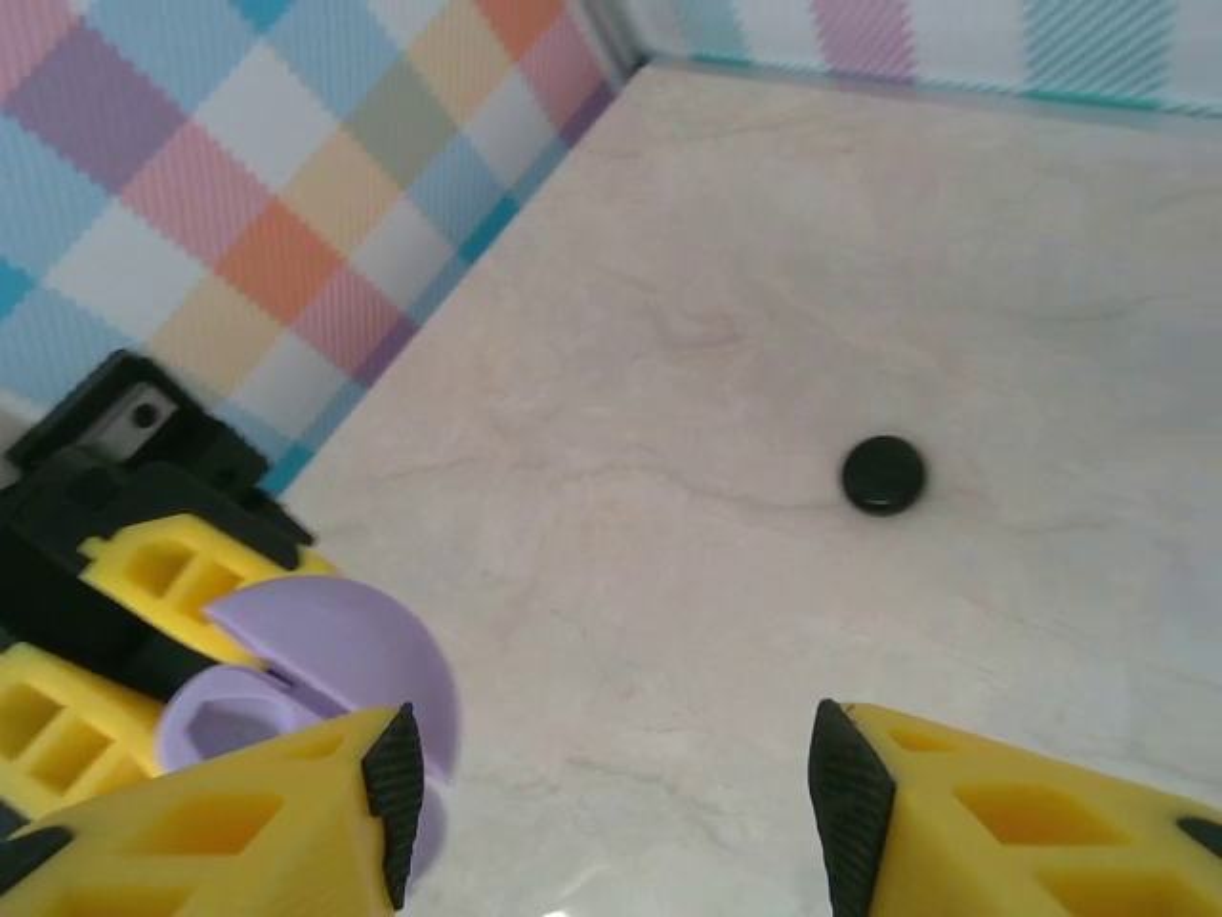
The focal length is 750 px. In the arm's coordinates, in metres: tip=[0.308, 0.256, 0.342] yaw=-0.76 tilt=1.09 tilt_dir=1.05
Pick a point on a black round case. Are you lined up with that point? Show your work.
Black round case: at (883, 476)
Going straight down, the gripper lands at: (925, 890)
Offset right in the image ≈ 0.027 m, after correcting for the viewing angle (in raw pixels, the point is left of the landing spot)
Offset up in the image ≈ 0.204 m
Image right, in the arm's axes = (cos(yaw), sin(yaw)) = (cos(-0.76), sin(-0.76)) = (0.725, -0.689)
Image up, in the arm's axes = (-sin(yaw), cos(yaw)) = (0.689, 0.725)
Move = offset right × image right + offset up × image up = 0.027 × (0.725, -0.689) + 0.204 × (0.689, 0.725) = (0.160, 0.129) m
New position = tip + move = (0.308, 0.256) + (0.160, 0.129) = (0.468, 0.385) m
Length of the move = √(0.160² + 0.129²) = 0.206 m
Lined up (within 0.02 m)? 0.206 ≥ 0.02, so no
